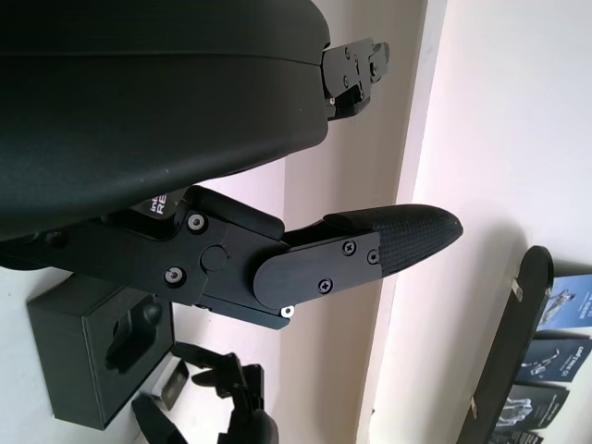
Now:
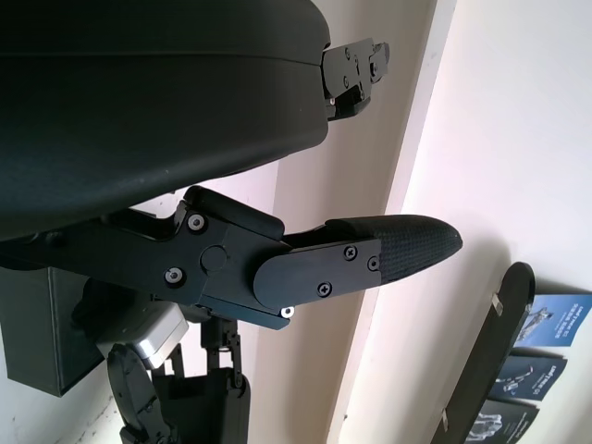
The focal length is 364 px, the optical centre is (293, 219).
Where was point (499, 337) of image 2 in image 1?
[521, 322]
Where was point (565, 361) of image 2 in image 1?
[591, 341]
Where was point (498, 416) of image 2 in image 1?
[527, 400]
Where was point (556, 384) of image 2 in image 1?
[585, 364]
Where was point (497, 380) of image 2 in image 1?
[523, 365]
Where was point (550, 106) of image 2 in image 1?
[555, 87]
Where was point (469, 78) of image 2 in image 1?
[468, 67]
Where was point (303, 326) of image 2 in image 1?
[325, 326]
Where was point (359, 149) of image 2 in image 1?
[364, 148]
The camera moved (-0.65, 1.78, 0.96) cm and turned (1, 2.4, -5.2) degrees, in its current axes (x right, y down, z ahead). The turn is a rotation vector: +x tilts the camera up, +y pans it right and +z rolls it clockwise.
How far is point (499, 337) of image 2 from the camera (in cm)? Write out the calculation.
Match in image 1: (521, 322)
Lens distortion: small
Without the rotation = (521, 322) rotated by (-1, -2.4, 5.2) degrees = (491, 346)
Disparity in y = 346 − 337 = 9 px, too small to triangulate
Depth by eye ≈ 57.2 cm
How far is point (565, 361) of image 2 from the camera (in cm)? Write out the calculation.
Match in image 1: (591, 341)
Lens distortion: small
Without the rotation = (591, 341) rotated by (-1, -2.4, 5.2) degrees = (556, 369)
Disparity in x = 556 − 565 = -9 px, too small to triangulate
Depth by eye ≈ 60.3 cm
